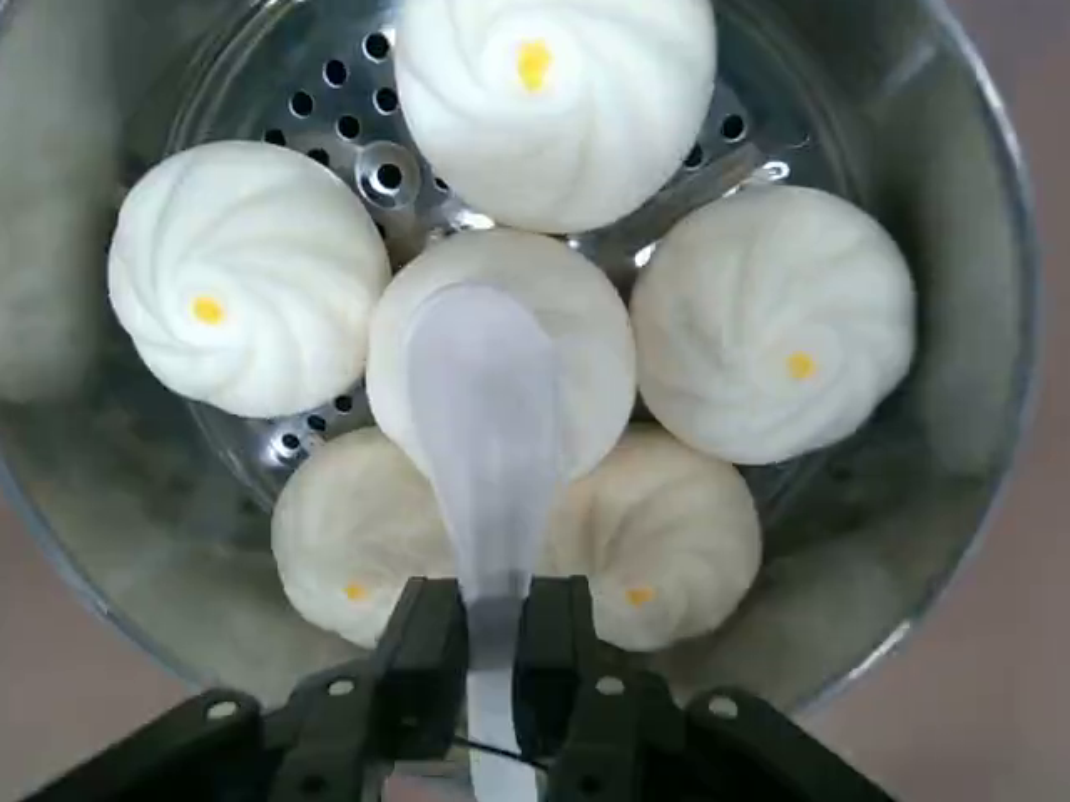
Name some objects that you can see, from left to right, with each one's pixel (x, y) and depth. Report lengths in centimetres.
1. stainless steel pot: [152, 505]; 20.8 cm
2. white steamed bun: [248, 279]; 16.4 cm
3. white steamed bun: [356, 522]; 20.0 cm
4. white steamed bun: [565, 116]; 14.3 cm
5. white steamed bun: [574, 301]; 17.1 cm
6. white steamed bun: [664, 533]; 19.2 cm
7. white steamed bun: [769, 324]; 15.9 cm

